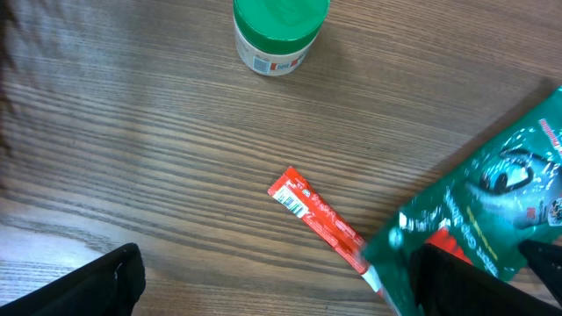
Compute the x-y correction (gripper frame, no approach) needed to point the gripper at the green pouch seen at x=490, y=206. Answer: Right by 0.210 m, down by 0.096 m
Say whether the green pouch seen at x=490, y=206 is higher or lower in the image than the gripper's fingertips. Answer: Higher
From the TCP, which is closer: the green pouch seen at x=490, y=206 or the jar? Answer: The jar
